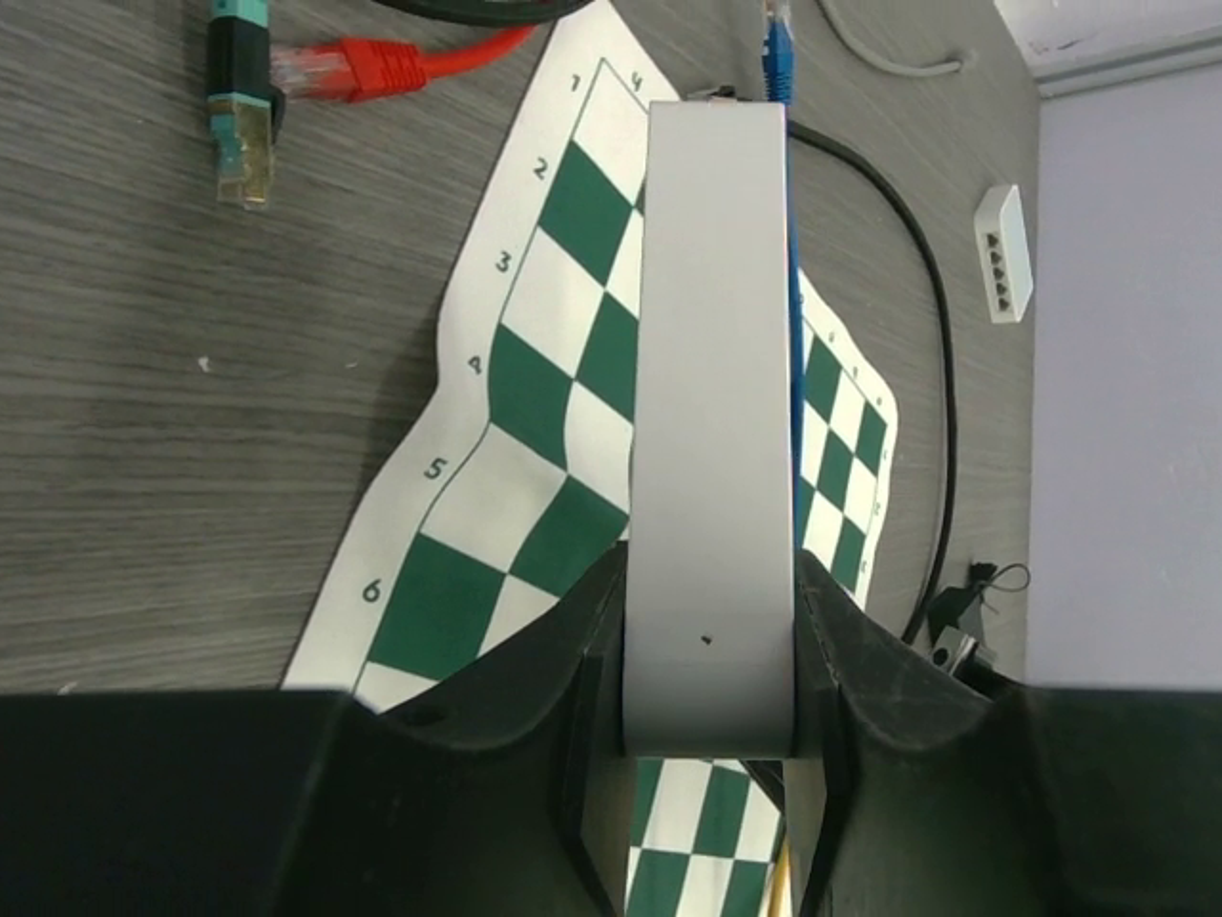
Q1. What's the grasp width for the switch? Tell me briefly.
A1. Close to 2.2 cm.

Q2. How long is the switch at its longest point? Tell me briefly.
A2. around 10.2 cm

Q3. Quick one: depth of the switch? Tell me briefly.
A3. Somewhere near 12.2 cm.

